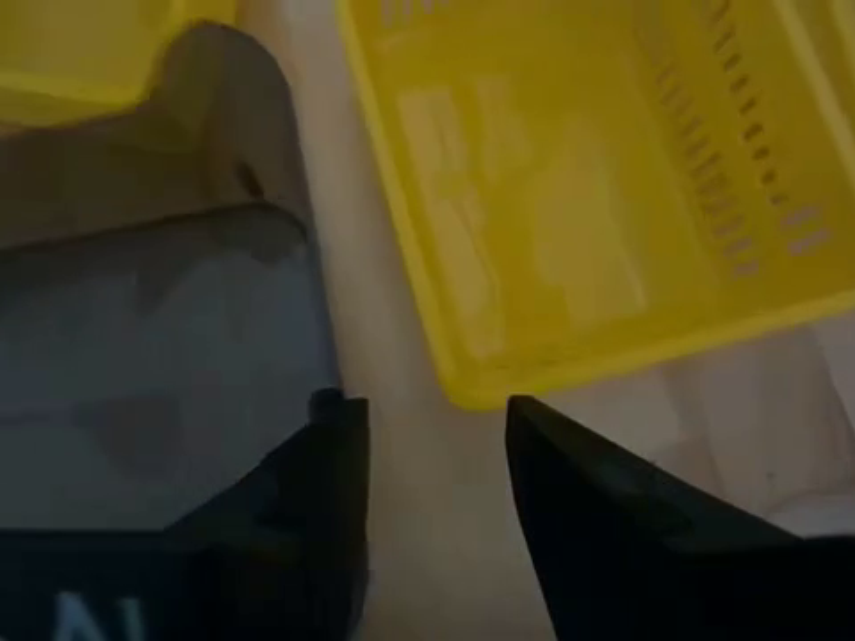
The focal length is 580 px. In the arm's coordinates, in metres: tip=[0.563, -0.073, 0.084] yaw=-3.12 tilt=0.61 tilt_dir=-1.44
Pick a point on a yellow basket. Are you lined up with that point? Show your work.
Yellow basket: pixel (624, 178)
Spot straight below the gripper: (448, 448)
Error right in the image ~ 0.063 m
Error up in the image ~ 0.091 m
Image right, in the arm's axes = (cos(yaw), sin(yaw)) = (cos(-3.12), sin(-3.12)) = (-1.000, -0.022)
Image up, in the arm's axes = (-sin(yaw), cos(yaw)) = (0.022, -1.000)
Move = error right * image right + error up * image up = 0.063 * (-1.000, -0.022) + 0.091 * (0.022, -1.000) = (-0.061, -0.092) m
Goal = tip + move = (0.563, -0.073) + (-0.061, -0.092) = (0.502, -0.165) m
Distance to move = sqrt((-0.061)**2 + (-0.092)**2) = 0.110 m
Lined up (within 0.02 m)? 0.110 >= 0.02, so no
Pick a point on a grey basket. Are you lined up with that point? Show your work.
Grey basket: pixel (312, 303)
Spot straight below the gripper: (448, 448)
Error right in the image ~ -0.044 m
Error up in the image ~ 0.049 m
Image right, in the arm's axes = (cos(yaw), sin(yaw)) = (cos(-3.12), sin(-3.12)) = (-1.000, -0.022)
Image up, in the arm's axes = (-sin(yaw), cos(yaw)) = (0.022, -1.000)
Move = error right * image right + error up * image up = -0.044 * (-1.000, -0.022) + 0.049 * (0.022, -1.000) = (0.045, -0.048) m
Goal = tip + move = (0.563, -0.073) + (0.045, -0.048) = (0.608, -0.121) m
Distance to move = sqrt(0.045**2 + (-0.048)**2) = 0.066 m
Lined up (within 0.02 m)? 0.066 >= 0.02, so no
